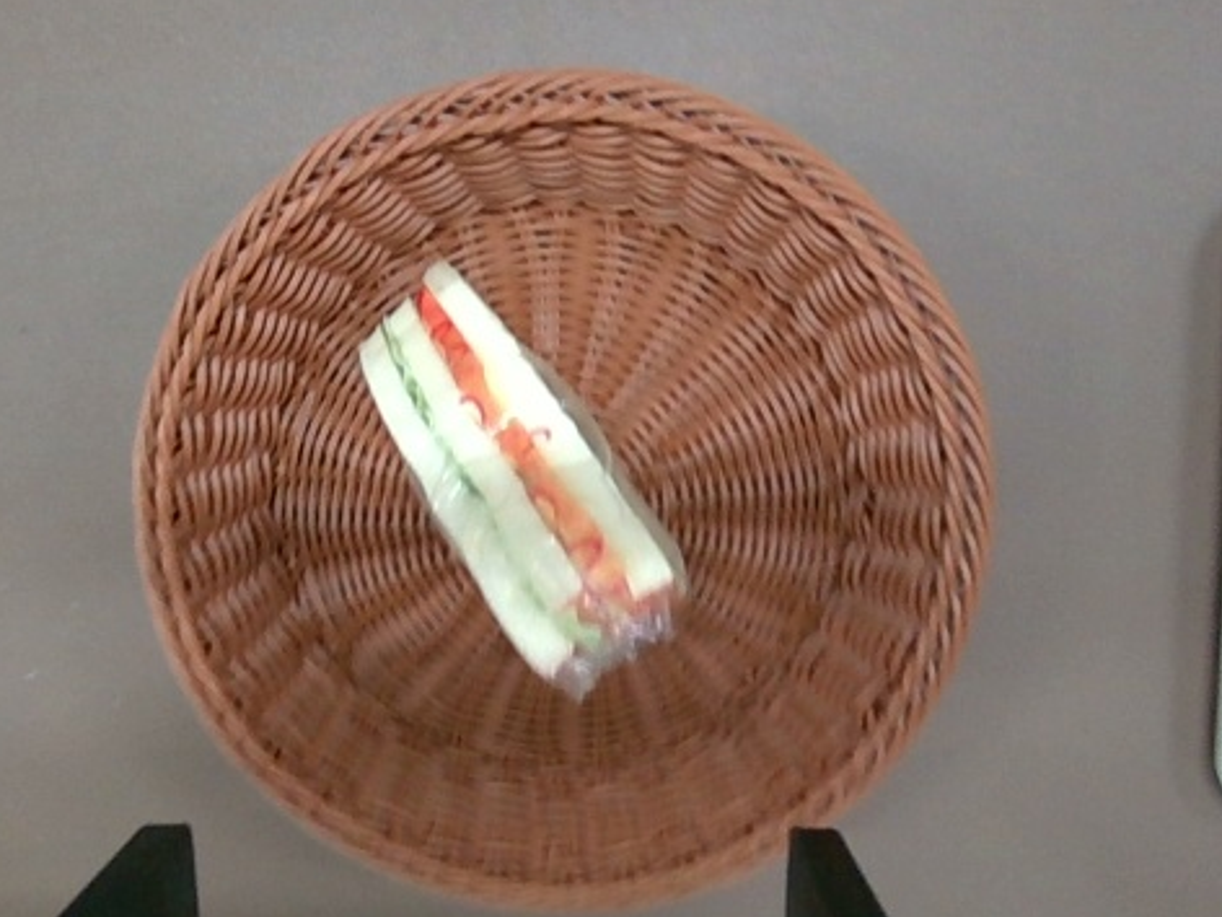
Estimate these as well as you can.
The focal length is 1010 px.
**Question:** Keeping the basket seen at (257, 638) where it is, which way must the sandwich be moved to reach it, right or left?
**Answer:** left

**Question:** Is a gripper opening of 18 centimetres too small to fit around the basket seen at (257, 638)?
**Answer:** Yes.

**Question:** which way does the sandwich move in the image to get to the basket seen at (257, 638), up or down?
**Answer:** down

